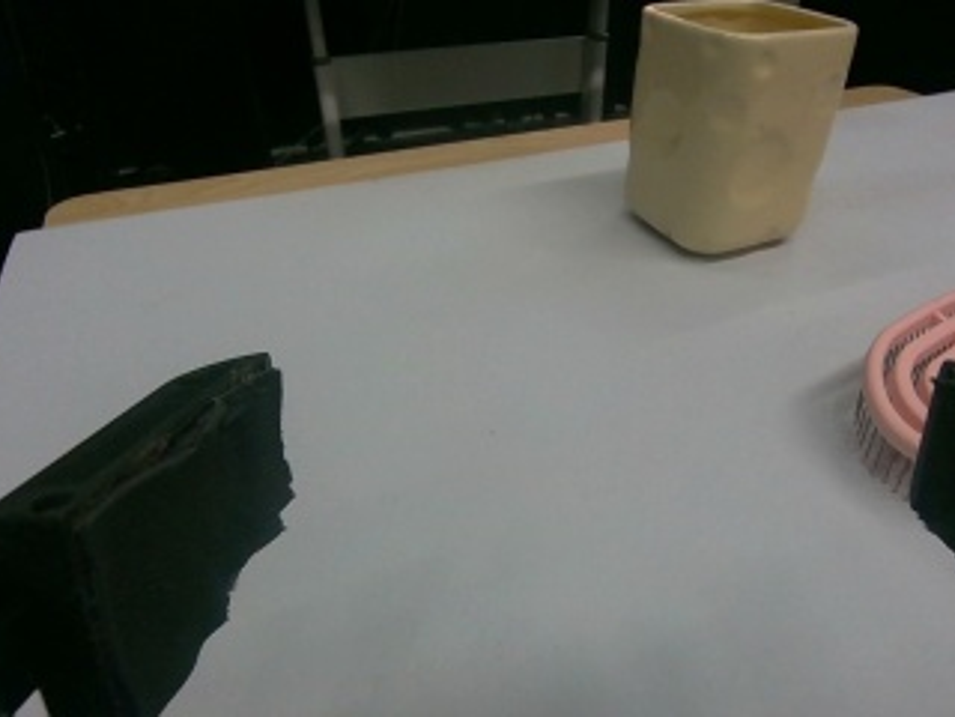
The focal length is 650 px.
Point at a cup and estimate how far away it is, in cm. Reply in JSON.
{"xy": [744, 58], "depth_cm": 27.8}
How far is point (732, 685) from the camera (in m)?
0.167
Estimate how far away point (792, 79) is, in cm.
29.0
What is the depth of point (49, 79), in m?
1.479
